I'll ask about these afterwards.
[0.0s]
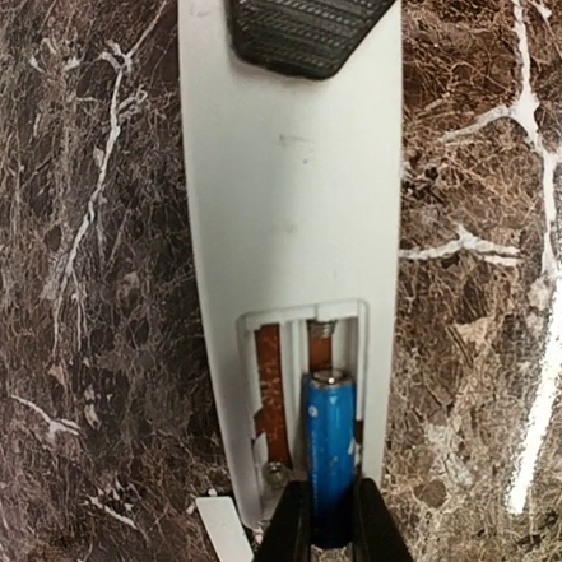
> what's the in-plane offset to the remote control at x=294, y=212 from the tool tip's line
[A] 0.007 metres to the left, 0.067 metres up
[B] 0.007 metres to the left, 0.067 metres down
A
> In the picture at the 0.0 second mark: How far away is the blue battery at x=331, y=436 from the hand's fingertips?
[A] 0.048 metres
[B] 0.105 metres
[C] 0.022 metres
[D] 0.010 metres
C
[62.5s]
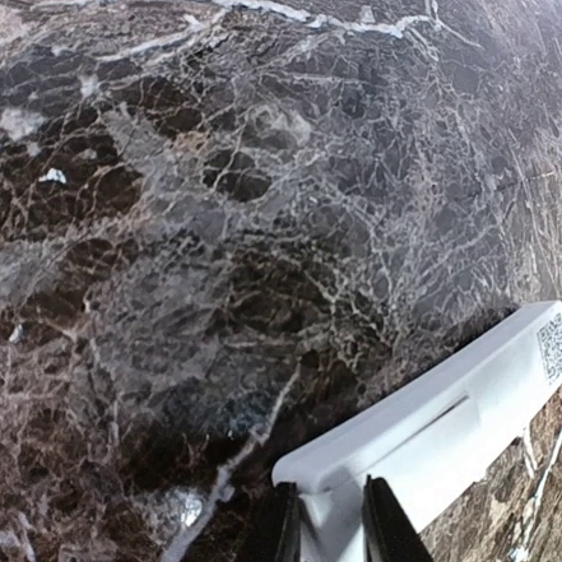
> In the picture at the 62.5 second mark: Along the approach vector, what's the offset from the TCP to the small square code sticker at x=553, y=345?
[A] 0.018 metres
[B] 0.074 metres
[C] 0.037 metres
B
